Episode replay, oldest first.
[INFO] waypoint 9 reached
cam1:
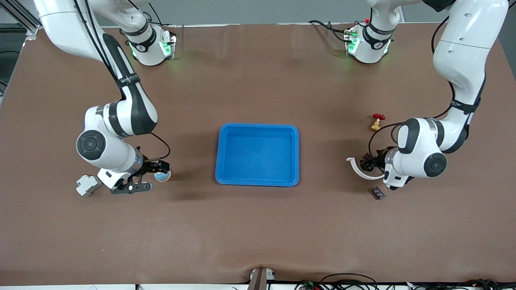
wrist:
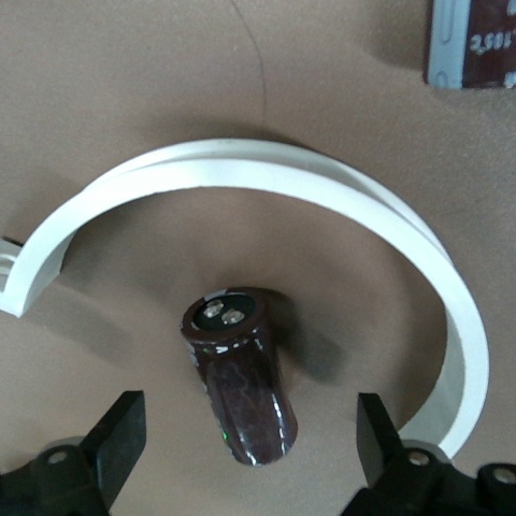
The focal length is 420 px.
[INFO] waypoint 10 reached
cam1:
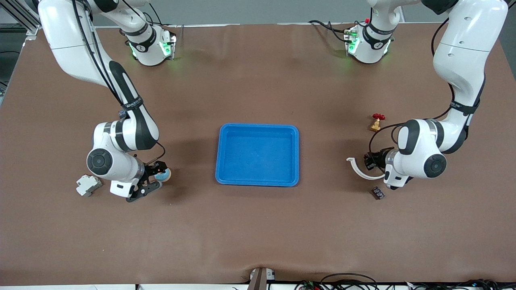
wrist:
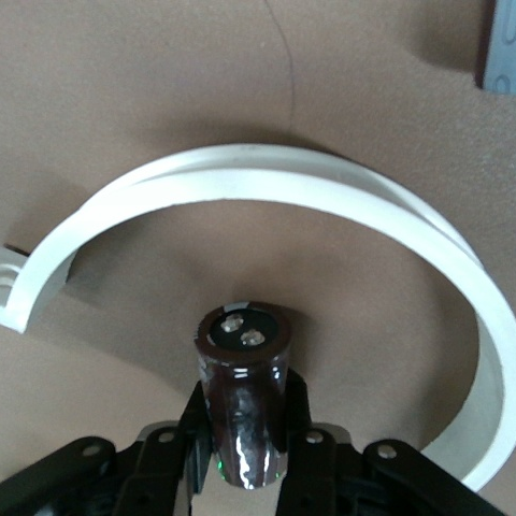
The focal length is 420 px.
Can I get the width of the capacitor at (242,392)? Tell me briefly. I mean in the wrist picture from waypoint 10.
Just about 1.0 in.
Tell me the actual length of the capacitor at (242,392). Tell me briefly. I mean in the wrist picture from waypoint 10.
Estimated 2.5 in.
